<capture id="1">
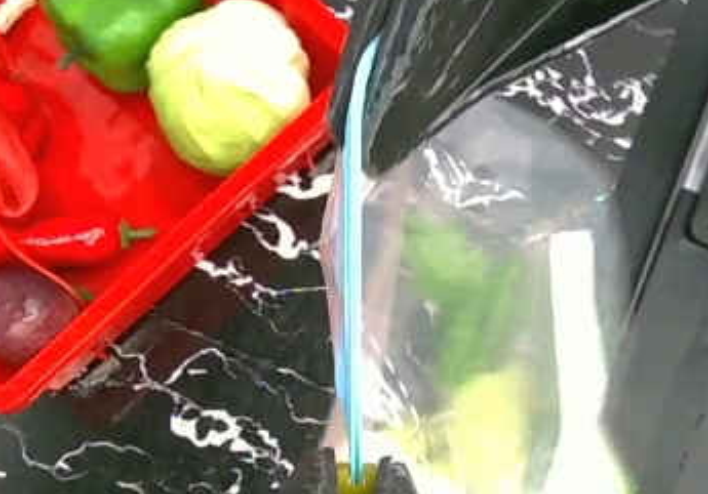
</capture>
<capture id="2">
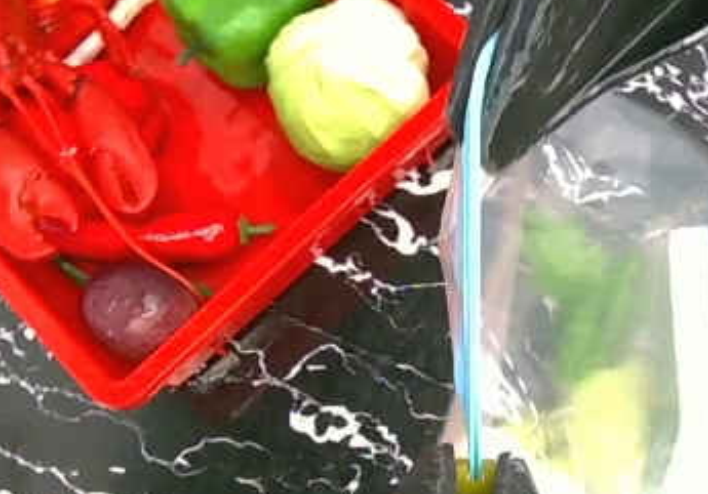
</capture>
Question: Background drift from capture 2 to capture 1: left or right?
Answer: left

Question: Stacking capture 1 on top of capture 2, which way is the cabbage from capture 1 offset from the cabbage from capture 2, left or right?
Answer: left

